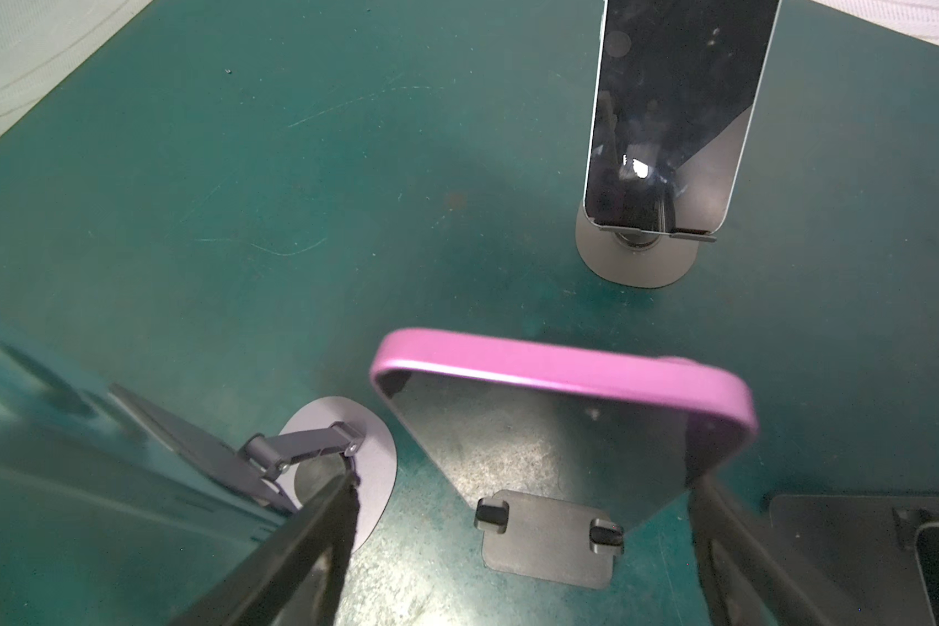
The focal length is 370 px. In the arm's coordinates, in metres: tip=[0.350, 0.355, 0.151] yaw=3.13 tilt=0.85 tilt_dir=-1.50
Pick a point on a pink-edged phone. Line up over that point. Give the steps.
Pink-edged phone: pixel (597, 429)
Spot straight below the gripper: (540, 463)
Offset right in the image ≈ 0.018 m
Offset up in the image ≈ 0.014 m
Image right, in the arm's axes = (cos(yaw), sin(yaw)) = (cos(3.13), sin(3.13)) = (-1.000, 0.012)
Image up, in the arm's axes = (-sin(yaw), cos(yaw)) = (-0.012, -1.000)
Move = offset right × image right + offset up × image up = 0.018 × (-1.000, 0.012) + 0.014 × (-0.012, -1.000) = (-0.018, -0.014) m
New position = tip + move = (0.350, 0.355) + (-0.018, -0.014) = (0.332, 0.341) m
Length of the move = √((-0.018)² + (-0.014)²) = 0.023 m
Lined up before the move (within 0.02 m)? 0.023 ≥ 0.02, so no
